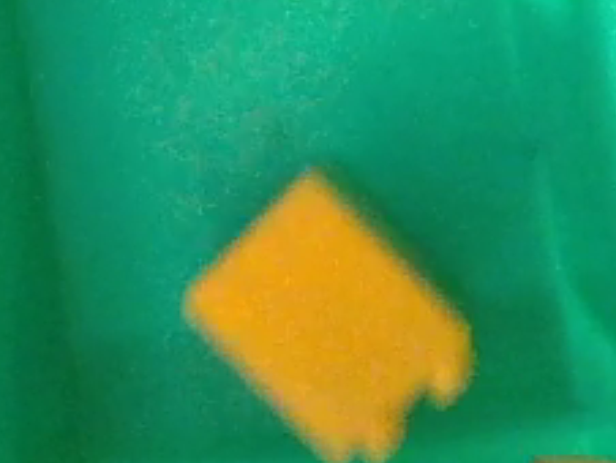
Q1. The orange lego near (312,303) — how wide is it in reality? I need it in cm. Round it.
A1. 4 cm or so.

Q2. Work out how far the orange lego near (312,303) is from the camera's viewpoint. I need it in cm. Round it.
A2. Its depth is about 18 cm.

